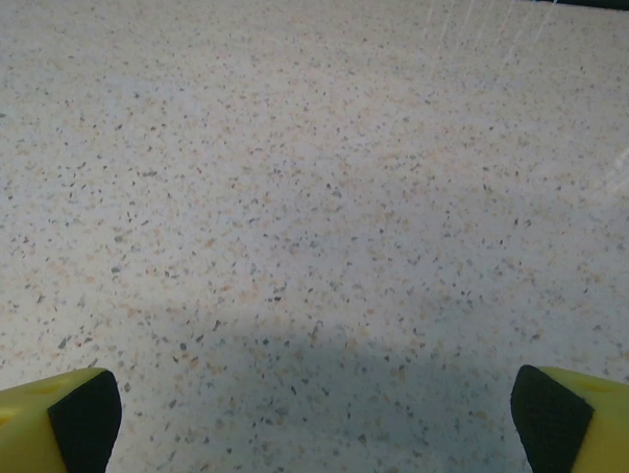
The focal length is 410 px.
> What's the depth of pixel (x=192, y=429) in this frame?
The camera sees pixel (x=192, y=429) at a depth of 145 mm.
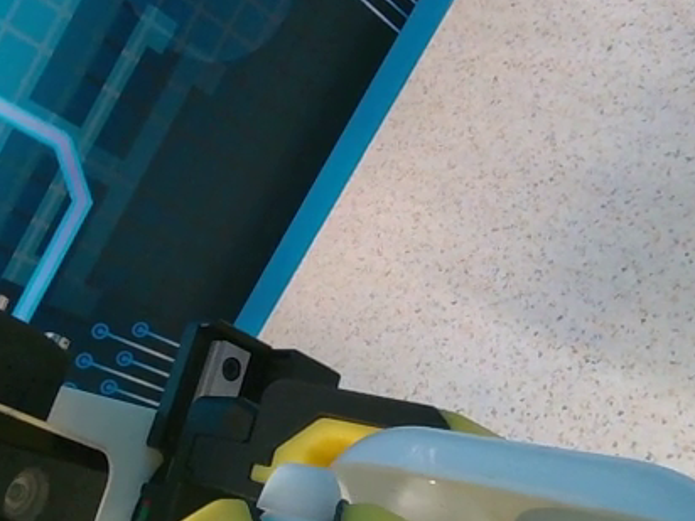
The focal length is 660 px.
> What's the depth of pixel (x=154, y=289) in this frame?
The camera sees pixel (x=154, y=289) at a depth of 702 mm.
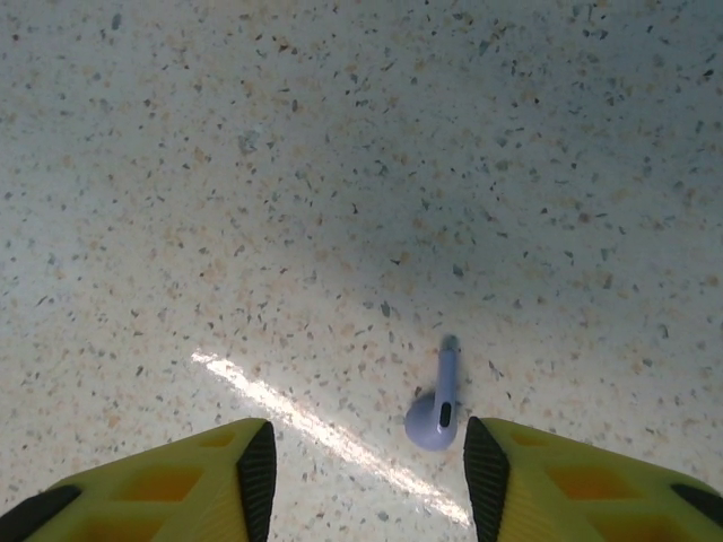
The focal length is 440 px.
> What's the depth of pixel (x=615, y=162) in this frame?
The camera sees pixel (x=615, y=162) at a depth of 130 mm.
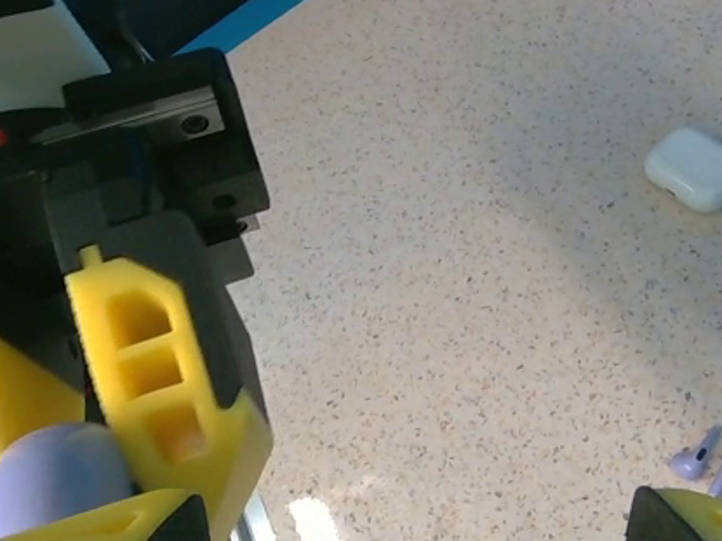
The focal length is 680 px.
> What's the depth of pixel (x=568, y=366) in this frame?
The camera sees pixel (x=568, y=366) at a depth of 402 mm.
